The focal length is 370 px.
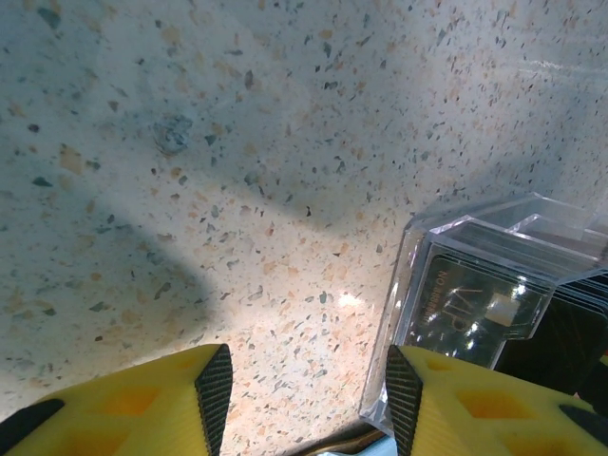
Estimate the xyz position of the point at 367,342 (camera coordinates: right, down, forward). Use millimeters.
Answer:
(26, 48, 153)

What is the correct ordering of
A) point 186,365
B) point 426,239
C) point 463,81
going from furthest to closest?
point 426,239 → point 463,81 → point 186,365

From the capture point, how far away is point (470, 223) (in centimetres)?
15.3

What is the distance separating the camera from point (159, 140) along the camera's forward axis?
7.3 cm

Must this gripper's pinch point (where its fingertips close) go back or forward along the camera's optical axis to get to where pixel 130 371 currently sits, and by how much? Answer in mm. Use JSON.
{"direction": "back", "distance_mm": 20}

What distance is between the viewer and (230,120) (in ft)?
0.262

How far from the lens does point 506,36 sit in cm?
12.2

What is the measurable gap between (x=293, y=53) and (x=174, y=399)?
0.073 metres

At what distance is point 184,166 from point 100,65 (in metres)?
0.024

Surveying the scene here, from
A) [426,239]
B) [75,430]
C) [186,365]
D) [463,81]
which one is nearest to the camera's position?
[75,430]

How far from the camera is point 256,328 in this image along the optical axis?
112 mm

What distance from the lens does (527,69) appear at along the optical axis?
13.7 centimetres

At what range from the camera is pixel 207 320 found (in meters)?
0.100

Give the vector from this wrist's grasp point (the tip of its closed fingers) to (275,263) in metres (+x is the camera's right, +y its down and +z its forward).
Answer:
(-0.009, -0.024, 0.012)

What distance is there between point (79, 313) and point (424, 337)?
0.123m

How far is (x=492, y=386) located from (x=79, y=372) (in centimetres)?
8.8

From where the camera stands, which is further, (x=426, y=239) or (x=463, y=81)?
(x=426, y=239)

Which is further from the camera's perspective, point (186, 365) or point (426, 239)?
point (426, 239)

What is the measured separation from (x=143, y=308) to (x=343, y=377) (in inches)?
3.82

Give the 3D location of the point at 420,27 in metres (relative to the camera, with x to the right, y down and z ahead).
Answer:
(0.031, -0.054, 0.099)

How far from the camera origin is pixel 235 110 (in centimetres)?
8.0

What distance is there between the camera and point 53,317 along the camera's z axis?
76 millimetres

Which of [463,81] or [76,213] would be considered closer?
[76,213]

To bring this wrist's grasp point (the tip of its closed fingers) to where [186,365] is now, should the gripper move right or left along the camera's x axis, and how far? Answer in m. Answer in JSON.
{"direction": "left", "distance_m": 0.026}

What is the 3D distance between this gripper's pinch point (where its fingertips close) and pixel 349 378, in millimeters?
74

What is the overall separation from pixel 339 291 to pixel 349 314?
0.015m

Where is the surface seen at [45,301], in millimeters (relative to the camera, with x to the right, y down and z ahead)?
(-52, 15, 74)
